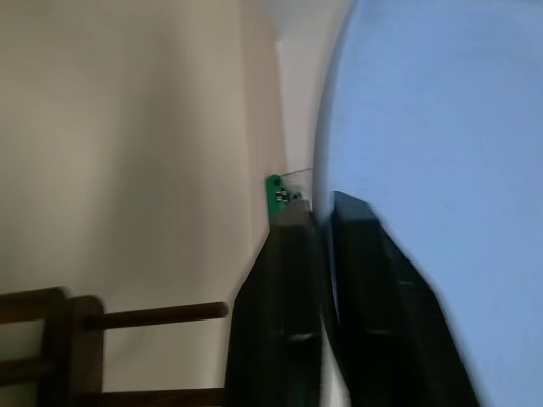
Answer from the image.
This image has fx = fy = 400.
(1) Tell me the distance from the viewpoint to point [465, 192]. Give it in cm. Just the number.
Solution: 12.6
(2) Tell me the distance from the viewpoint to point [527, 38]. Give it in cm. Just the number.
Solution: 14.8
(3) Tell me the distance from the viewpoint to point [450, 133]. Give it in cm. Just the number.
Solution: 12.8
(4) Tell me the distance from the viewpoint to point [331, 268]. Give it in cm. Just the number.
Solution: 7.8
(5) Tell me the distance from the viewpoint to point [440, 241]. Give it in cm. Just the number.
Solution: 11.9
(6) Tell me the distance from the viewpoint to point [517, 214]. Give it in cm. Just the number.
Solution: 13.5
